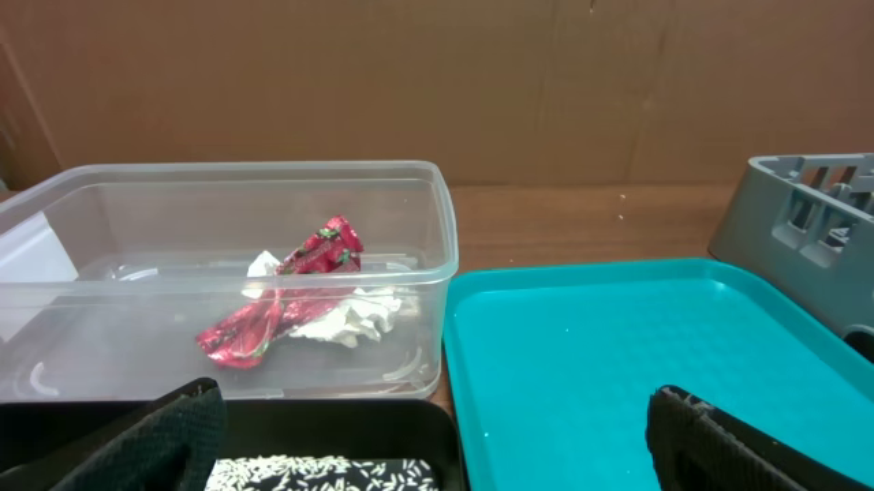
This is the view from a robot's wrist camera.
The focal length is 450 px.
Query: What's the lateral misalignment of the red wrapper located at (x=235, y=341) relative to the jaws (centimetres)? Return JSON. Count right as positive.
Result: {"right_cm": -12.4}
Query: Ignoring left-right and up-down, how far ahead of the fingers along the approach axis is the red wrapper located at (x=235, y=341) (centimetres)? Return JSON.
Result: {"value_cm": 14.7}
